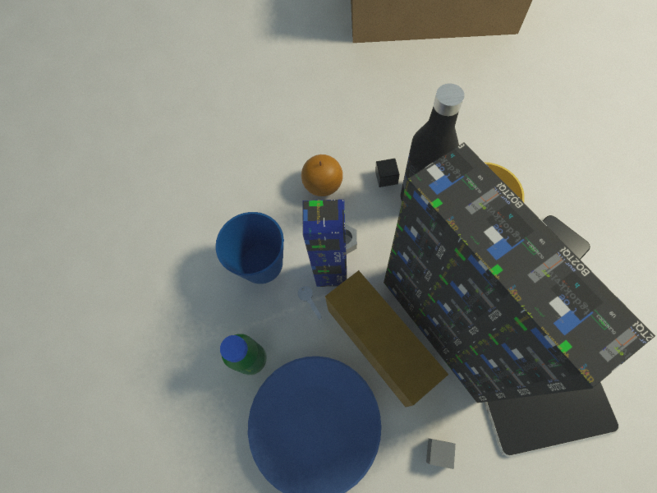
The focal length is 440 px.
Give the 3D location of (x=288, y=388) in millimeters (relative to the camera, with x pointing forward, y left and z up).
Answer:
(581, 53, -188)

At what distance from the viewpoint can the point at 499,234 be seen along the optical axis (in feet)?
1.111

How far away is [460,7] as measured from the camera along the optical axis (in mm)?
741

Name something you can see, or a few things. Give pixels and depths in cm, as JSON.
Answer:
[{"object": "cup", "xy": [251, 246], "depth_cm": 66.2}, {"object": "bottle", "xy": [243, 354], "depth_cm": 51.3}, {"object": "block", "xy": [384, 339], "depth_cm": 52.6}, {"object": "plate", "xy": [314, 426], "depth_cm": 56.7}]

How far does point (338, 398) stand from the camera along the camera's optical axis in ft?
1.895

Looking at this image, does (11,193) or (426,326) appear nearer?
(426,326)

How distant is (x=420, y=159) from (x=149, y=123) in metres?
0.490

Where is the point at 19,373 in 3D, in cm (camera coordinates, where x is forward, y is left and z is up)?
(61.6, 43.5, -17.9)

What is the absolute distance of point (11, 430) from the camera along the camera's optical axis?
0.588 metres

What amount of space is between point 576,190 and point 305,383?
0.502 m

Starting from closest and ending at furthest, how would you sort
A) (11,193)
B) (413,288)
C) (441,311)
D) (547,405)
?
(441,311) < (413,288) < (547,405) < (11,193)

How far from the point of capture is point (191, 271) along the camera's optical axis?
65.9 centimetres

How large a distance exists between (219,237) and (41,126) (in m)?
0.453

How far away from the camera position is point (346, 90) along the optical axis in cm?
76.8

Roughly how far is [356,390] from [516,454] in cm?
21.1

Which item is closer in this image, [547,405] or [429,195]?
[429,195]

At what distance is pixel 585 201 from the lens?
66.7 cm

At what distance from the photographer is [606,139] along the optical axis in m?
0.705
